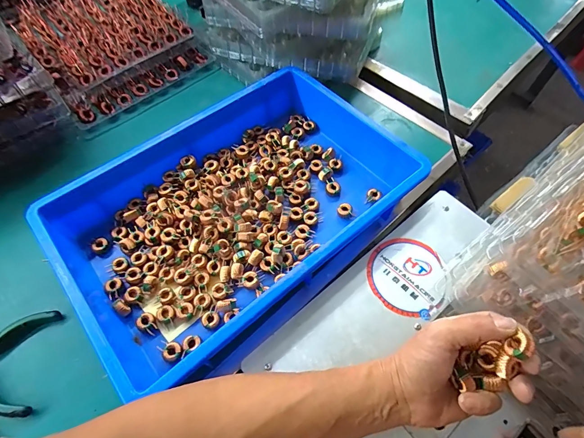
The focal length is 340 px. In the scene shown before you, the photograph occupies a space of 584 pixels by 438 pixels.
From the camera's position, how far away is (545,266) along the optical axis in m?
0.292

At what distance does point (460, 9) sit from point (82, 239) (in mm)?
920

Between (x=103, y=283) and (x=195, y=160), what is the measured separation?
0.206 metres

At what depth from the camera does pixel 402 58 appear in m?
0.788

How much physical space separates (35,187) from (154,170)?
215 millimetres

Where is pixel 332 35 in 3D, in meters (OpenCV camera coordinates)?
(0.069, -0.315, 0.580)

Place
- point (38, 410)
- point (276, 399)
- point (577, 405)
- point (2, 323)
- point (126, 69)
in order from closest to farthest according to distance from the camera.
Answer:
point (276, 399) < point (577, 405) < point (38, 410) < point (2, 323) < point (126, 69)

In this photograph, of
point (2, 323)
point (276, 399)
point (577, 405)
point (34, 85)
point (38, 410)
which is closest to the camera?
point (276, 399)

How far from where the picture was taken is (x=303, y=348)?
1.197ft

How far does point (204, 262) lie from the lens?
1.455 ft

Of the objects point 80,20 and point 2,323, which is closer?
point 2,323

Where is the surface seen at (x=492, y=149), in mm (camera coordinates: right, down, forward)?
(983, -338, 1653)

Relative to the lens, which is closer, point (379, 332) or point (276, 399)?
point (276, 399)

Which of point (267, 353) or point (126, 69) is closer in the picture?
point (267, 353)

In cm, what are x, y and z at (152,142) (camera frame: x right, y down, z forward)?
(-19.3, -10.6, 46.8)

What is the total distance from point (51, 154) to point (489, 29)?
953mm

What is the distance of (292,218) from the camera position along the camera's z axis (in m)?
0.474

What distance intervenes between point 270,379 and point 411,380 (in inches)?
4.95

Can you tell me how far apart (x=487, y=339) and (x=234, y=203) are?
332 mm

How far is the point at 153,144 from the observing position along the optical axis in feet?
1.543

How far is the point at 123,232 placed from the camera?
464 mm

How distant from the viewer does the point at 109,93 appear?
60.2 centimetres

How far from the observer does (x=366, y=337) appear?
37.1cm
